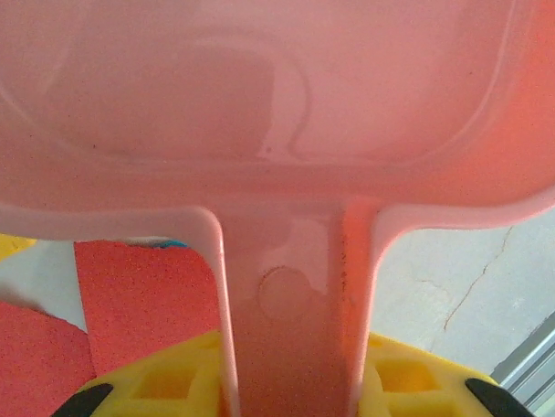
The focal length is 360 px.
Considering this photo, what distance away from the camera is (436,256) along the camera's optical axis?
0.15 meters

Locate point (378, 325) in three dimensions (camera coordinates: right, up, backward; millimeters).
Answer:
(47, -54, -165)

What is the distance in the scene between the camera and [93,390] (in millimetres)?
64

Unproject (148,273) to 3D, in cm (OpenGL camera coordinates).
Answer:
(-4.4, -2.2, -12.2)

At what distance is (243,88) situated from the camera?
8.9cm

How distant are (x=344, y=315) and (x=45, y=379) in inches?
5.05

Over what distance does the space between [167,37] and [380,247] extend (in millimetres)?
69

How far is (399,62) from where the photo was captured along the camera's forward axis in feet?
0.30

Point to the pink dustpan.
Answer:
(282, 109)

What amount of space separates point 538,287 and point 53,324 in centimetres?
22.2

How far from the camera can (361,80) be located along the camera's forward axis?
0.09m

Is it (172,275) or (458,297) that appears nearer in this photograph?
(172,275)

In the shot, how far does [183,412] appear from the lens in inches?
2.29

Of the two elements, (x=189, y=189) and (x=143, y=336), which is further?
(x=143, y=336)

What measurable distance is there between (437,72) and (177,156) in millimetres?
69

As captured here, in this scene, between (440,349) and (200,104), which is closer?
(200,104)

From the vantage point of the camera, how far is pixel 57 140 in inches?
3.18

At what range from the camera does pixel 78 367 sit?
0.438ft
